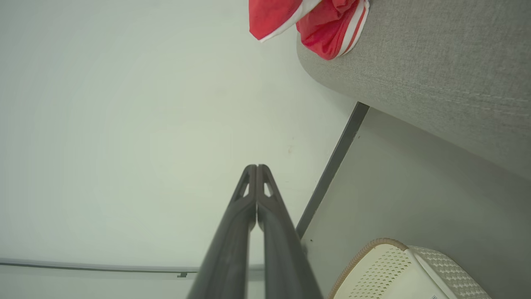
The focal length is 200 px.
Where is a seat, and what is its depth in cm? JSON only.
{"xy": [435, 83], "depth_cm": 15.6}
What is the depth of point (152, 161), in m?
0.604
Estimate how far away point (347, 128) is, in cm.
66.5
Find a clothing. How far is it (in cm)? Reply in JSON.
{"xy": [323, 25], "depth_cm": 24.1}
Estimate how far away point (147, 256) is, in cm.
80.7
